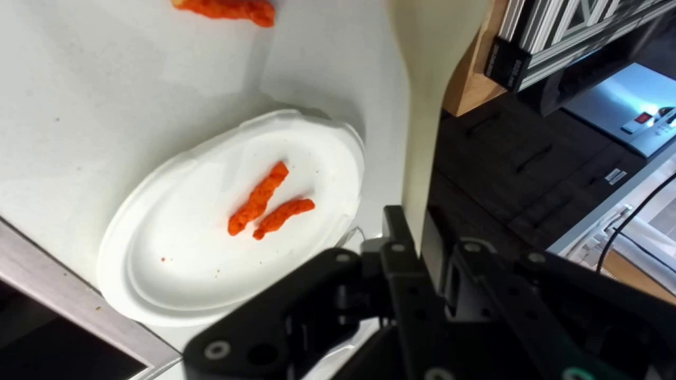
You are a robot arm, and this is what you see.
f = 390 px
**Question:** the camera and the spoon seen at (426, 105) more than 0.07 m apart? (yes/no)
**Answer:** yes

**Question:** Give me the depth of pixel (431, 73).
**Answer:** 0.143 m

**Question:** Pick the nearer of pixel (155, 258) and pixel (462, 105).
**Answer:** pixel (155, 258)

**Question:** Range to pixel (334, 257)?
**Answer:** 0.120 m

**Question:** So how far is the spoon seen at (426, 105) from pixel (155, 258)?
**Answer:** 0.148 m

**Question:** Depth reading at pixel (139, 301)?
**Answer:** 0.188 m

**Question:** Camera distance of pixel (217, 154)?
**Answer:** 0.155 m

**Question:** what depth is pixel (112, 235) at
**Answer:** 0.151 m

